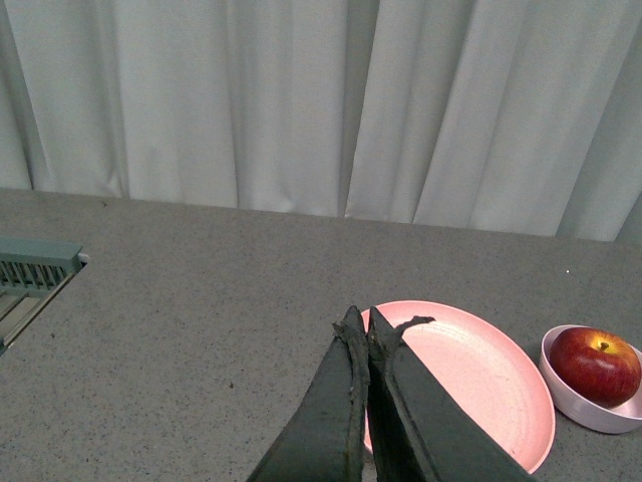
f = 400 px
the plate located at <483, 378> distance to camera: 44 cm.
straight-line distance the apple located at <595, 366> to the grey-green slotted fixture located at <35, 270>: 73 cm.
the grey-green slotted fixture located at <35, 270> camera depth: 59 cm.
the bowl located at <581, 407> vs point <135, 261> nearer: The bowl located at <581, 407>.
